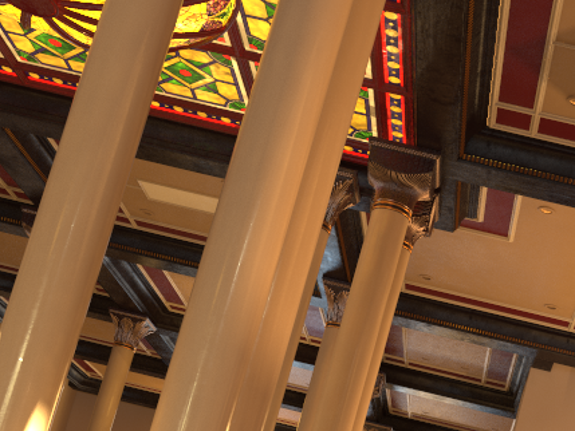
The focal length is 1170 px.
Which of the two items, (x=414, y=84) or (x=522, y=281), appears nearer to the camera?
(x=414, y=84)

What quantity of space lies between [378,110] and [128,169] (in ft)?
17.1

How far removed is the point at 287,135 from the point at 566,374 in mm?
11159

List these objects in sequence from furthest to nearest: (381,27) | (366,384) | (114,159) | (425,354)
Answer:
(425,354) → (366,384) → (381,27) → (114,159)

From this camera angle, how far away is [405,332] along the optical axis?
17319 millimetres

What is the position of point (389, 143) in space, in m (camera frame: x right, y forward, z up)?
(0.89, 10.88, 0.63)

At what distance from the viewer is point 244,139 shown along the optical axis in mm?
5888

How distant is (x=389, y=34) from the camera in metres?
9.85

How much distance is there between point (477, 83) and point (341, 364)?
8.52 feet

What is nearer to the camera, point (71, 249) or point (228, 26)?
point (71, 249)

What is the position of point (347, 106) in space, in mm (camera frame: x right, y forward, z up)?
(329, 6885, 592)

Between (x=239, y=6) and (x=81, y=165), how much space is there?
172 inches

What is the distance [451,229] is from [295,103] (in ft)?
22.0

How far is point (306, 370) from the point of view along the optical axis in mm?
21306

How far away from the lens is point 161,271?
17977 millimetres

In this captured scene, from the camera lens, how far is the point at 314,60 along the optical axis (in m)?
6.01

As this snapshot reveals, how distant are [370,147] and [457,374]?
8.60 metres

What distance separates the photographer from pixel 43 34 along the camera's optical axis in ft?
38.6

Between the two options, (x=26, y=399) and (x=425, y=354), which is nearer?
(x=26, y=399)

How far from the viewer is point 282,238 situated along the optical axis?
5.81m

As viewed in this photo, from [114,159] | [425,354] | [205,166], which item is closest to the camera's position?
[114,159]

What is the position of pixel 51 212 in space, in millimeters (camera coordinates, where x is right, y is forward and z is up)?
(-1106, 5830, -5)

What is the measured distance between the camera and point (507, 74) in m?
9.88
